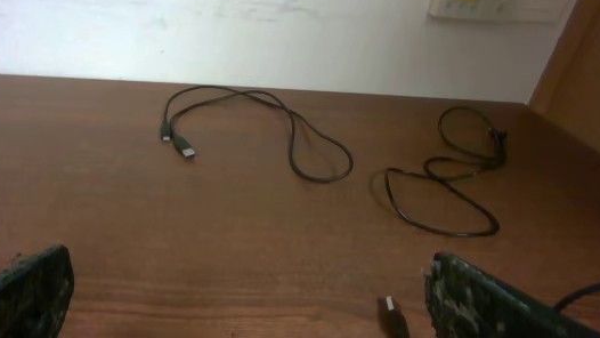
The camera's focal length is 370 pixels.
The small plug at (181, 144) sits 44.6 cm from the camera.
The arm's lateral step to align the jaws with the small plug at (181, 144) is 8.8 cm left.
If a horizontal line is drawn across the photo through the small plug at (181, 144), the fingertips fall below it.
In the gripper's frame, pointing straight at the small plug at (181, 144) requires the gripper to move down.
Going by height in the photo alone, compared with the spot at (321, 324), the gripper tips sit higher.
